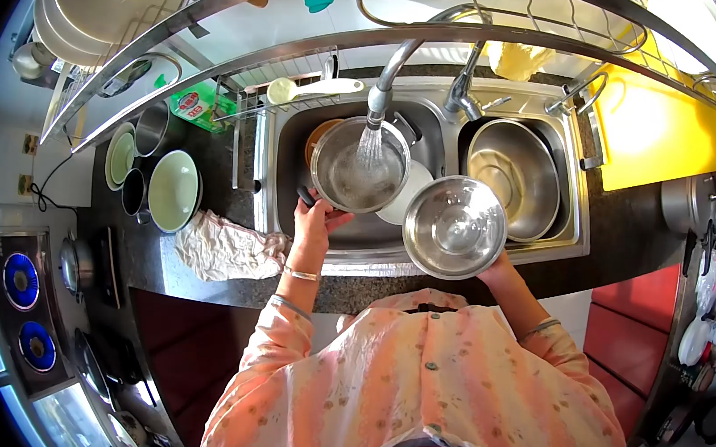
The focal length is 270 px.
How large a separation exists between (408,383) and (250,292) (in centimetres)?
52.2

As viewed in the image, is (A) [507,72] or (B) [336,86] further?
(A) [507,72]

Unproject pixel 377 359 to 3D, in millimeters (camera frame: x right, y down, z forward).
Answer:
(18, 142, 258)

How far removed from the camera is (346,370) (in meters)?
0.258

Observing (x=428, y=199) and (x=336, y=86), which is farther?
(x=428, y=199)

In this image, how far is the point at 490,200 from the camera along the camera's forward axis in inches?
17.45

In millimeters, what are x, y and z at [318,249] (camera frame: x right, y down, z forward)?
(-63, 42, 436)

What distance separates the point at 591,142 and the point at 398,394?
0.730m

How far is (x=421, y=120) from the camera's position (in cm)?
69.2

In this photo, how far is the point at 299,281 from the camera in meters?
0.416

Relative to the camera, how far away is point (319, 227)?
0.440 meters

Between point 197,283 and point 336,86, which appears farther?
point 197,283

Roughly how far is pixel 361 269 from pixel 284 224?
210 millimetres

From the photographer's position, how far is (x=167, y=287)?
724mm

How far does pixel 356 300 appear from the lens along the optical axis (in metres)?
0.595

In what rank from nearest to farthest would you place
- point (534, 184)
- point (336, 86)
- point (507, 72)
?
1. point (336, 86)
2. point (507, 72)
3. point (534, 184)

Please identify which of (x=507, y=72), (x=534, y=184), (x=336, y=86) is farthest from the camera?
(x=534, y=184)

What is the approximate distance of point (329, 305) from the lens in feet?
1.984

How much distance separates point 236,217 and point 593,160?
925 mm

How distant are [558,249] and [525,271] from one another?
0.107 meters

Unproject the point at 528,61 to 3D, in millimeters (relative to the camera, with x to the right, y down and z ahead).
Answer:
(338, -329, 399)

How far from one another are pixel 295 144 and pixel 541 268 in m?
0.696

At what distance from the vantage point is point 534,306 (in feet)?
1.217
